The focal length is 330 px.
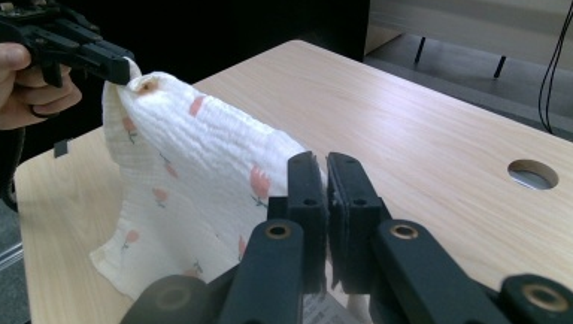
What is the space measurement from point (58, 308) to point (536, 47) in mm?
1582

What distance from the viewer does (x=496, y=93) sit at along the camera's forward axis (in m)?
1.527

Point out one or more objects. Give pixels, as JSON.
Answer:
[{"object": "cloth", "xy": [200, 166]}]

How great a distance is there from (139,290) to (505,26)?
1.506m

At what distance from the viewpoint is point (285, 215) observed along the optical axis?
0.261 feet

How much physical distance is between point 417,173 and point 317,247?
1.167 feet

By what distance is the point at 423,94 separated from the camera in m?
0.515

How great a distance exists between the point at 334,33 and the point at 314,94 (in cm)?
91.5

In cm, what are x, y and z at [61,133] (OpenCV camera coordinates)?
(-76.5, -9.7, 110.9)

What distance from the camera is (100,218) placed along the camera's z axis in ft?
1.379

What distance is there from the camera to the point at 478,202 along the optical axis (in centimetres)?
35.4

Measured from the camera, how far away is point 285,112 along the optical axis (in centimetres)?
53.5

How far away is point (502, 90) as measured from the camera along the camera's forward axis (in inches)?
60.57

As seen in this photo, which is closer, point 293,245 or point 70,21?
point 293,245

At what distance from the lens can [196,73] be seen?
1218 mm

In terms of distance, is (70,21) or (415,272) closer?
(415,272)

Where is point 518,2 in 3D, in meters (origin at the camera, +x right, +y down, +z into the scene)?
(0.853, -0.587, 1.163)

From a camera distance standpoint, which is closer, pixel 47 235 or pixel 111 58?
pixel 111 58
